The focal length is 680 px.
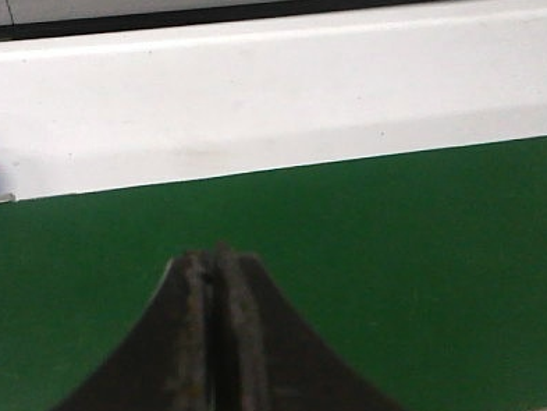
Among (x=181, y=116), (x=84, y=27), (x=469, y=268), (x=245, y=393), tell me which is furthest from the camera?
(x=84, y=27)

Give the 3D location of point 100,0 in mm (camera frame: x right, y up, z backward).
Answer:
(-129, 153, -494)

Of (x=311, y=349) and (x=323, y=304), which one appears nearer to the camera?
(x=311, y=349)

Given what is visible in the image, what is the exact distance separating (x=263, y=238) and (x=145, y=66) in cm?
20.1

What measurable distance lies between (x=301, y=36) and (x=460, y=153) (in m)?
0.18

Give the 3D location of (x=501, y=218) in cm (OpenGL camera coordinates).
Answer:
(11.9, -0.6, -37.4)

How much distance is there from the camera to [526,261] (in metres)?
0.36

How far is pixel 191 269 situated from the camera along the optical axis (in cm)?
10.7

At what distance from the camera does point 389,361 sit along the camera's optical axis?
1.095ft

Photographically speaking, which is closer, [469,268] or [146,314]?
[146,314]

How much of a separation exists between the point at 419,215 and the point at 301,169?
67 millimetres

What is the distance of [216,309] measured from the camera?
0.345 ft

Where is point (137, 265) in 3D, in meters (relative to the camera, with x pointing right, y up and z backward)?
(-0.069, -0.030, -0.342)

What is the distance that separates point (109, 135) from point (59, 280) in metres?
0.15

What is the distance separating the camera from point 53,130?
45.5cm

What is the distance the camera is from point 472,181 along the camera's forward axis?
0.38 meters

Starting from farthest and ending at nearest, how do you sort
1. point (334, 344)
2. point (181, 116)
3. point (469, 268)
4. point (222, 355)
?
point (181, 116) → point (469, 268) → point (334, 344) → point (222, 355)

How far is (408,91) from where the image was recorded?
0.50 meters

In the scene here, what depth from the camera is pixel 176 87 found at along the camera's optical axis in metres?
0.48

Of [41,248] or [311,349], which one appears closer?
[311,349]

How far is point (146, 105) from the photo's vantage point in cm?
47.4

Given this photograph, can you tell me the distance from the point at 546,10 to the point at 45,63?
0.40 meters
